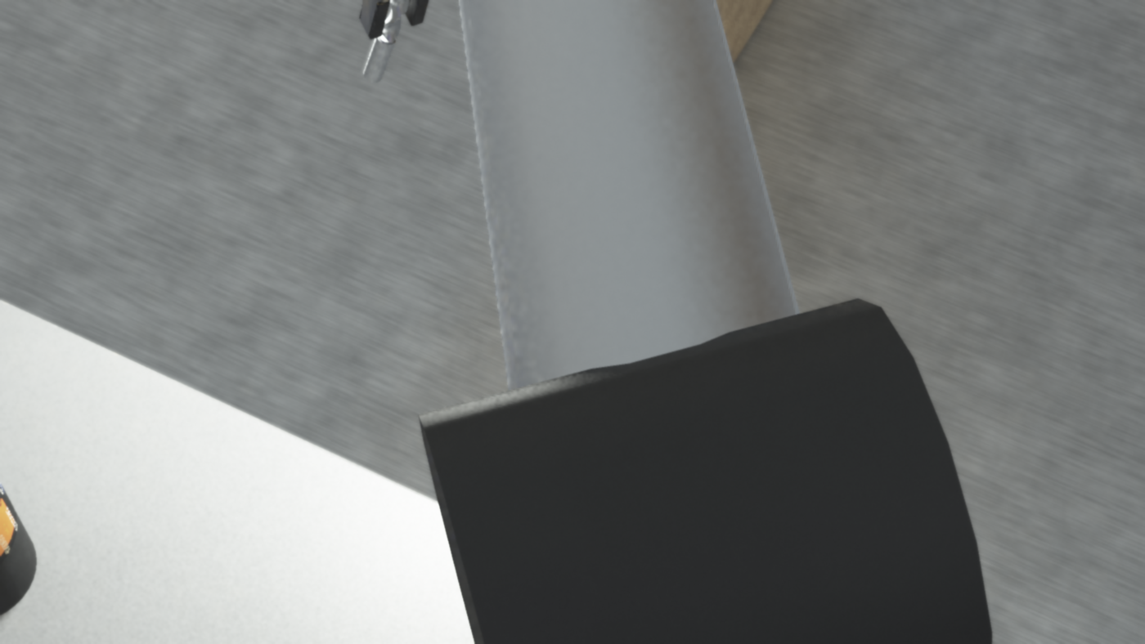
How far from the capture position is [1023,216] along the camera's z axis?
239.0cm

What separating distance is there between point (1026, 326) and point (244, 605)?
50.34 inches

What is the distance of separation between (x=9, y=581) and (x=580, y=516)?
80.9 centimetres

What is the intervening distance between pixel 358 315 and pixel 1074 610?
73.6 centimetres

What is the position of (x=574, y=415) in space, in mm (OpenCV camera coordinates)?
(0, 17, 451)

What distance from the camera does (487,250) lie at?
2.405m

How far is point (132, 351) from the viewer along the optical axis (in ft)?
7.762

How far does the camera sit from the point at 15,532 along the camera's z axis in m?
1.180

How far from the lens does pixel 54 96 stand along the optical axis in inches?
99.94

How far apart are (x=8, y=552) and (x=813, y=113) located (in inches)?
56.36

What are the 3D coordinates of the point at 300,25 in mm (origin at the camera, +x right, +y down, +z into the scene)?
(-287, -313, 2570)

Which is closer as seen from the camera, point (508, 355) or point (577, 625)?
point (577, 625)

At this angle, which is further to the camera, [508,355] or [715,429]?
[508,355]

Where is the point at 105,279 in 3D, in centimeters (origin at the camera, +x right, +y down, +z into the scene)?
(-46.4, -4.3, 241.3)

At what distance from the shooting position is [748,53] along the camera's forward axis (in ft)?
8.256

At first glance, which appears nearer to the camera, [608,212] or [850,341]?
[850,341]

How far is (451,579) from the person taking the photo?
3.938 ft

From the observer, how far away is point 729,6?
241.7 cm

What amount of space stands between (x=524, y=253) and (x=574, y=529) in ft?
0.324

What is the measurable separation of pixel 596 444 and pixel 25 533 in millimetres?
814

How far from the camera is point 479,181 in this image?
245.0 cm
